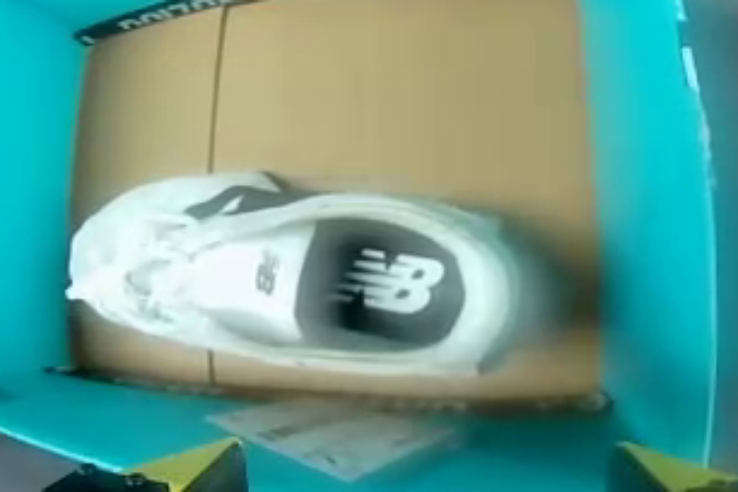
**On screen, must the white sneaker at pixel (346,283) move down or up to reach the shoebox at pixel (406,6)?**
up

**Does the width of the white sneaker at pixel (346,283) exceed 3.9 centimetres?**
yes

